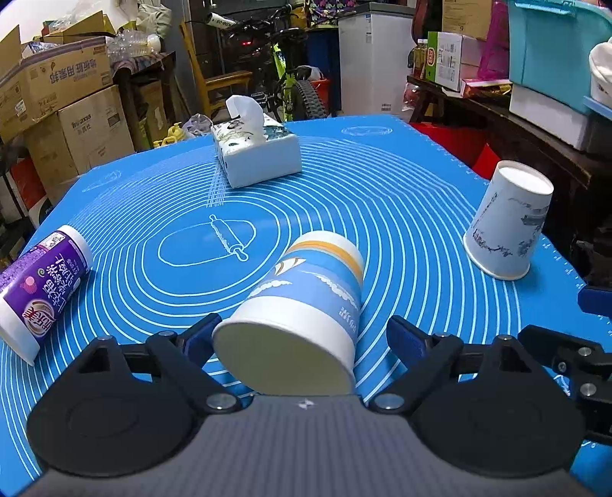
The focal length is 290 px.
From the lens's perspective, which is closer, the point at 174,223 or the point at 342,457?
the point at 342,457

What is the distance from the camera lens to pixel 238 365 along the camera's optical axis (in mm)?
115

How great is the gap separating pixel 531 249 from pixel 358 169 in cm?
22.1

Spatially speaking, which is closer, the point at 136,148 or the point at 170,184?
the point at 170,184

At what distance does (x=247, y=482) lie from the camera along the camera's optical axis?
0.117 ft

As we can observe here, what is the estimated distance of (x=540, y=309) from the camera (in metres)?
0.159

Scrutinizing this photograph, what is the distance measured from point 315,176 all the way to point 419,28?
109.3 cm

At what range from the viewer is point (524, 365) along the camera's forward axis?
0.066m

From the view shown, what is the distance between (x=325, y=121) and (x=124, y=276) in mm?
427

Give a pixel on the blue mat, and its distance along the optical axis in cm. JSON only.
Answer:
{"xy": [382, 213], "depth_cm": 26.0}

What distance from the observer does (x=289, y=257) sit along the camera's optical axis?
14.9cm

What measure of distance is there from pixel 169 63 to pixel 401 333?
73.83 inches

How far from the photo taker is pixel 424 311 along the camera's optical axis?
175mm

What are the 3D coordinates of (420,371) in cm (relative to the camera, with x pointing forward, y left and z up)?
(7.0, -3.1, -3.4)

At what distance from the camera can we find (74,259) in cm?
19.1

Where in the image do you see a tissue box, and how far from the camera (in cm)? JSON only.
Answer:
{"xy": [256, 156], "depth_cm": 29.9}

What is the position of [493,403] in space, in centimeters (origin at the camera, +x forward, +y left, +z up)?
(4.9, -4.3, -3.6)

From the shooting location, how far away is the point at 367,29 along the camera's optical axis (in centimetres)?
104.3

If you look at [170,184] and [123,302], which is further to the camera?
[170,184]
